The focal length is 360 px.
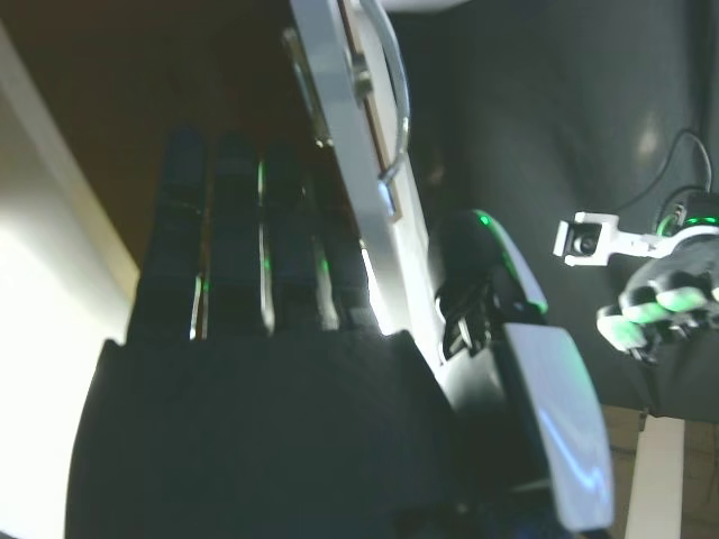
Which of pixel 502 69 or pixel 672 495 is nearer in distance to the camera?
pixel 502 69

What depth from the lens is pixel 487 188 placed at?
32.95 inches

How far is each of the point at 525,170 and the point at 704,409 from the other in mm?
749

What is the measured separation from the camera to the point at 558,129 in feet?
2.324

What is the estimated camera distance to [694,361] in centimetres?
79.2

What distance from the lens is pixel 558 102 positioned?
2.245 ft

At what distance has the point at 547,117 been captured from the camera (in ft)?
2.320

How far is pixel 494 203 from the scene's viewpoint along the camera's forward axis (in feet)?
2.782

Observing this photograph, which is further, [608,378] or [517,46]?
[608,378]

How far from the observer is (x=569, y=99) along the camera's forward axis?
673 mm

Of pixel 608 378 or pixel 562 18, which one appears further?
pixel 608 378

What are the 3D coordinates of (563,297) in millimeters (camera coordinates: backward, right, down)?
(-874, 499, 18)

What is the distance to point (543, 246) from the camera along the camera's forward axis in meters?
0.840

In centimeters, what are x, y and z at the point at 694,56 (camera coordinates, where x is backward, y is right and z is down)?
(-54.7, 55.2, -38.6)

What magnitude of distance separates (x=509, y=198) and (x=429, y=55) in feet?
1.172

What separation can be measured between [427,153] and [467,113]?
4.95 inches

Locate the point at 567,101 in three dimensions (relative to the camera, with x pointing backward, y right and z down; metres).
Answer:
(-0.676, 0.403, -0.367)

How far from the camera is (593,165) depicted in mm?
709

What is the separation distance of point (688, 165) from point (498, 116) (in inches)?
14.29

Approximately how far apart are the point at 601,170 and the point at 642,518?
3.494 ft

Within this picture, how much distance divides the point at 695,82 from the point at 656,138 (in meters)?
0.100
